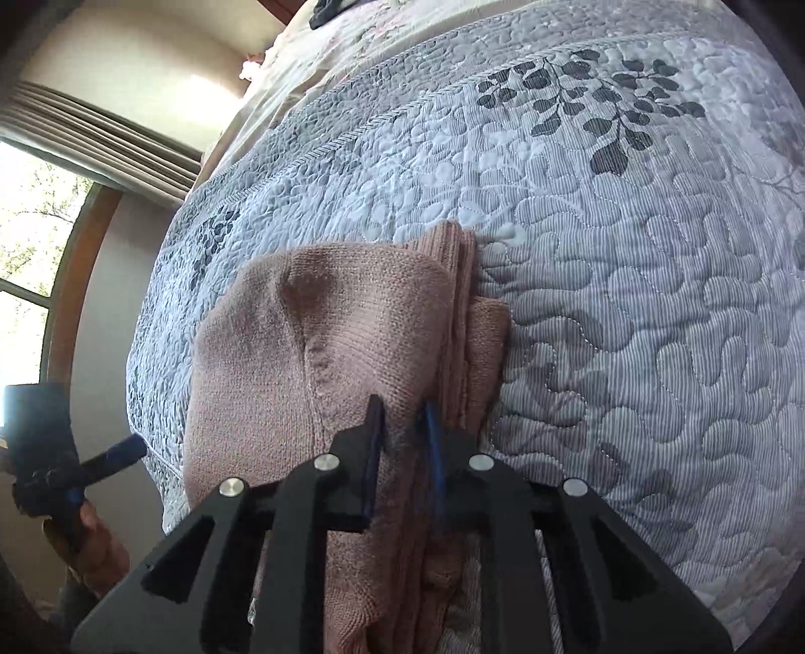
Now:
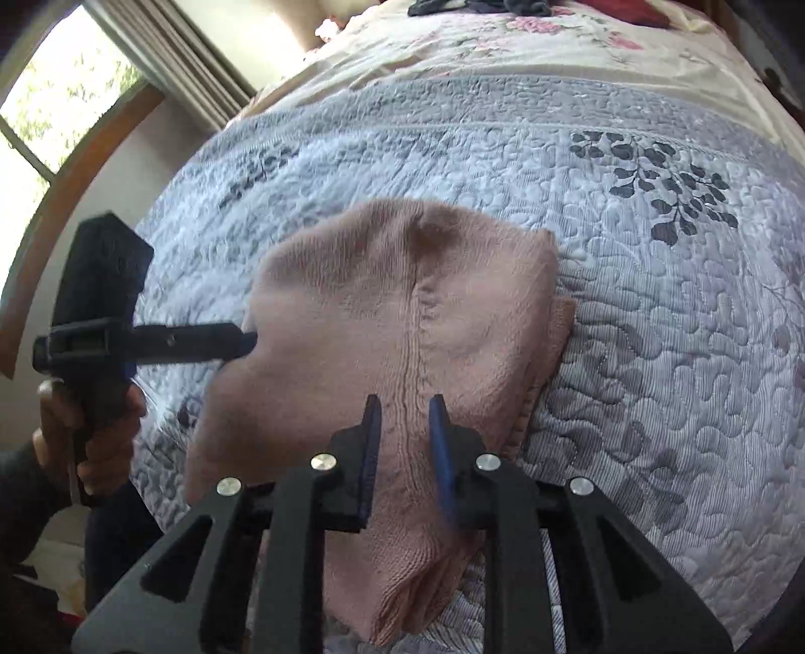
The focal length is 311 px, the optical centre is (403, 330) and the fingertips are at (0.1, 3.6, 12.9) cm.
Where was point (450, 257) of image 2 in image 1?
[330, 306]
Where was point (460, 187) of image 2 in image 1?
[372, 197]
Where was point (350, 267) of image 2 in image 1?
[248, 341]
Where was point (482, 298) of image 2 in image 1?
[366, 344]
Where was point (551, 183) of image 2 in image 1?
[463, 153]
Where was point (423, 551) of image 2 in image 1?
[360, 611]
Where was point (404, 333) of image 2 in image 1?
[305, 403]
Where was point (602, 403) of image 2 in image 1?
[556, 427]
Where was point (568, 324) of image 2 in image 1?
[500, 333]
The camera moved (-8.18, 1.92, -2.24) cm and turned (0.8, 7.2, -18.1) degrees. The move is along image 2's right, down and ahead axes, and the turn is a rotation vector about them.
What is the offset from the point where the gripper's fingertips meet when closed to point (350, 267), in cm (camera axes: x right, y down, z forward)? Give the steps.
Match in image 1: (248, 341)
Lens distortion: too large to triangulate
Estimated depth ≈ 18.6 cm
Right of the camera = (x − centre x) × depth ÷ focal length = (350 − 403) × 18.6 ÷ 311 = -3.2 cm
Down from the camera = (y − centre y) × depth ÷ focal length = (267 − 330) × 18.6 ÷ 311 = -3.8 cm
From the fingertips = (right, down, depth) − fingertips = (-3.2, -3.8, 18.6) − (0.1, 3.6, 12.9) = (-3.3, -7.4, 5.7) cm
Between the fingers? no
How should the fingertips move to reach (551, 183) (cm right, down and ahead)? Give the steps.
Match in image 1: (463, 153)
Lens distortion: too large to triangulate
Estimated depth ≈ 25.8 cm
Right of the camera ≈ 14.7 cm
Down from the camera ≈ -14.6 cm
From the fingertips = (right, down, depth) − fingertips = (14.7, -14.6, 25.8) − (0.1, 3.6, 12.9) = (14.6, -18.2, 12.9) cm
Between the fingers? no
